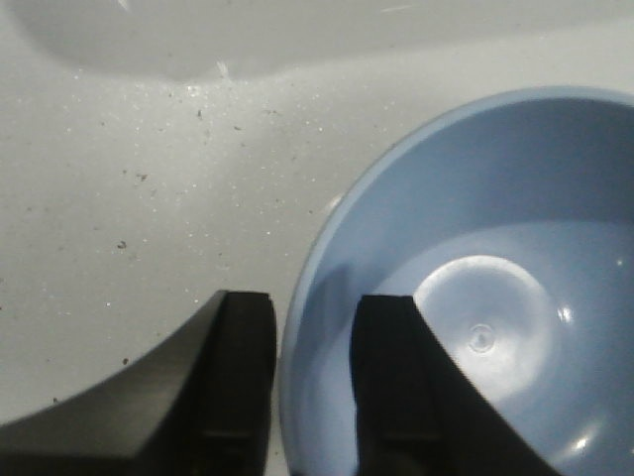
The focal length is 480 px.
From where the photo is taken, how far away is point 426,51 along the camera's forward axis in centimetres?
17.4

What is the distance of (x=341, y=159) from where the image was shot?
16.8 cm

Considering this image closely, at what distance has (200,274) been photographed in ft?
0.526

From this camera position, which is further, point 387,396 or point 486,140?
point 486,140

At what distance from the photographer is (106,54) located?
164 mm

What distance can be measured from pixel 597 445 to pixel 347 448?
0.270 feet

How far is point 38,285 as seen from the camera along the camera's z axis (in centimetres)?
15.6

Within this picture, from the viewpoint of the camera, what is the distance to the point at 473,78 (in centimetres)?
17.4

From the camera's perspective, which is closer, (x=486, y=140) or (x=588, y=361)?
(x=486, y=140)

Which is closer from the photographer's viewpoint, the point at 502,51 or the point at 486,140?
the point at 486,140

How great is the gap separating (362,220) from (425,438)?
0.066 m

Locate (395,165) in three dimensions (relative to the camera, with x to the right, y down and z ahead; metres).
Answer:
(0.019, -0.012, 0.119)

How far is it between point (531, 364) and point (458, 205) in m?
0.062

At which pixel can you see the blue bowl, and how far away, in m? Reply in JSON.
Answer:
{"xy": [494, 248], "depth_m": 0.164}

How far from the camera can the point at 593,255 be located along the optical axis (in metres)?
0.156

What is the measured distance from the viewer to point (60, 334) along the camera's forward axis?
155 mm

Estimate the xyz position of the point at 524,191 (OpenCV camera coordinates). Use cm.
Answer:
(6.3, -0.7, 15.0)

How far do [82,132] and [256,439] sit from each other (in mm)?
128
